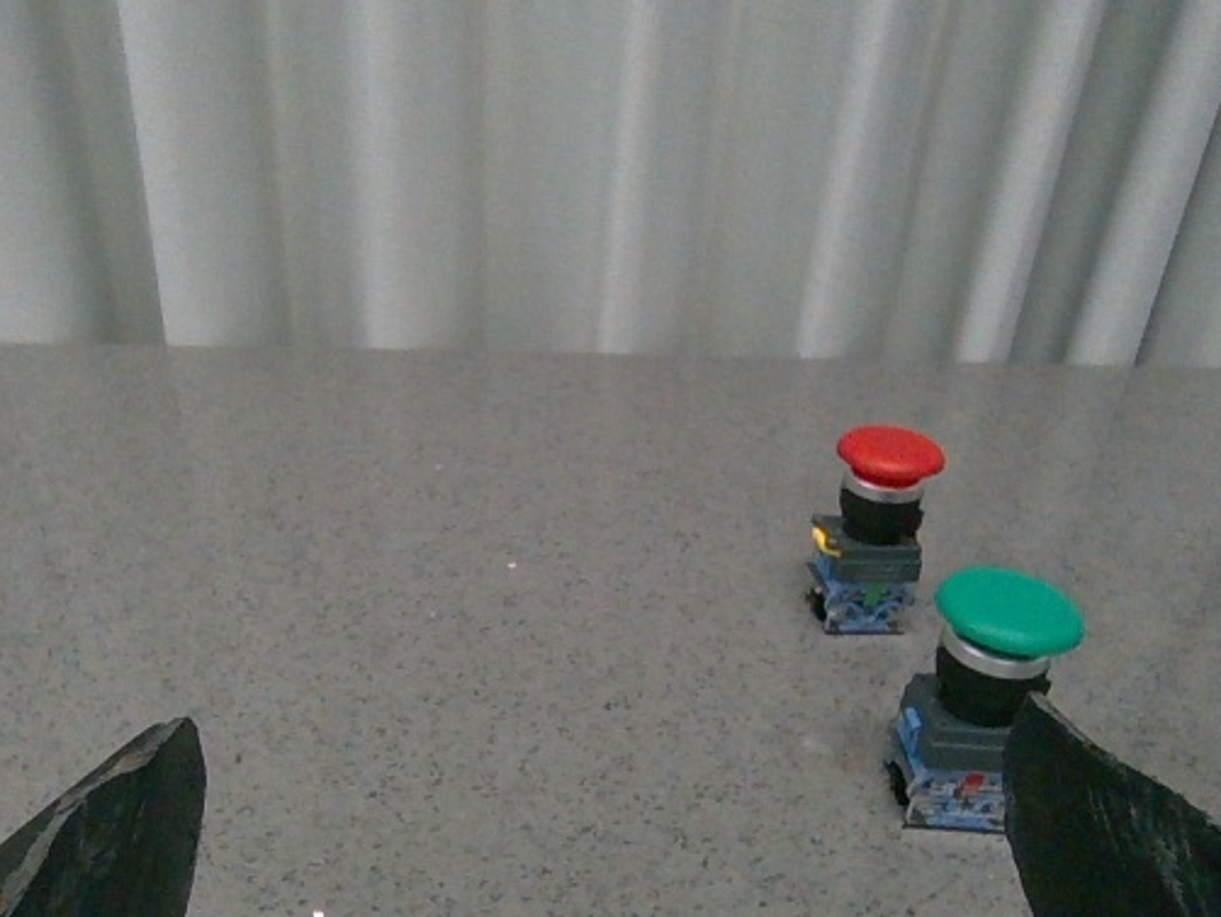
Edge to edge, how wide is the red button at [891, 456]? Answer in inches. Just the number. 1.4
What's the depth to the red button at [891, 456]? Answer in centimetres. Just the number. 35.4
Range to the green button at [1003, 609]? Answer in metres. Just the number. 0.264
